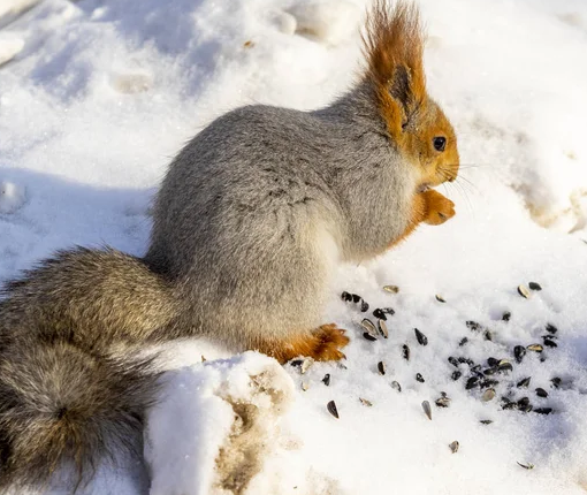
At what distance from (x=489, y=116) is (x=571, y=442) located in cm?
133

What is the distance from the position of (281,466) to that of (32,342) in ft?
1.96

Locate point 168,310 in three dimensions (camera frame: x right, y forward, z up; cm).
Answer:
(-30, 194, -15)

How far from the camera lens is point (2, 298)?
1.88 metres

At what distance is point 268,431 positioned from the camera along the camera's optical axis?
1597 mm

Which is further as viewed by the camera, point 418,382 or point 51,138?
point 51,138

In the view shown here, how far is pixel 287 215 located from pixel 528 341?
31.0 inches

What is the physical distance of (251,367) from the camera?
5.35ft

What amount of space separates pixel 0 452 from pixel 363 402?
821 millimetres

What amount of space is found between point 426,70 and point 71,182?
4.46 feet

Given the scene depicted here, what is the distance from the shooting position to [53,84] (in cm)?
298

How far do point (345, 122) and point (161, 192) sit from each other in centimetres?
55

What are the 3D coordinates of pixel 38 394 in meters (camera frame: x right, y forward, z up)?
(-0.51, 1.59, -0.29)

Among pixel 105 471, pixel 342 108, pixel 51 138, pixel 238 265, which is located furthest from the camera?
pixel 51 138

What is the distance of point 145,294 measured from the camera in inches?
75.5

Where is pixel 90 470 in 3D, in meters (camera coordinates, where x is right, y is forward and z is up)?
(-0.40, 1.58, -0.44)

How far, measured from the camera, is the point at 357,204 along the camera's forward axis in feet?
7.16

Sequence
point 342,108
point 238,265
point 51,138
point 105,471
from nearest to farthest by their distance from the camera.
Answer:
1. point 105,471
2. point 238,265
3. point 342,108
4. point 51,138

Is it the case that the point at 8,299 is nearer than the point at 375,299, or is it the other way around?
the point at 8,299

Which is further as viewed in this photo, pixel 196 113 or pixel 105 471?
pixel 196 113

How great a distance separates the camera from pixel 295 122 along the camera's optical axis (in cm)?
214

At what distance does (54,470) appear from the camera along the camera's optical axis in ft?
5.16

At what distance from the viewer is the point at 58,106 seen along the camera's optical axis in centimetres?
289
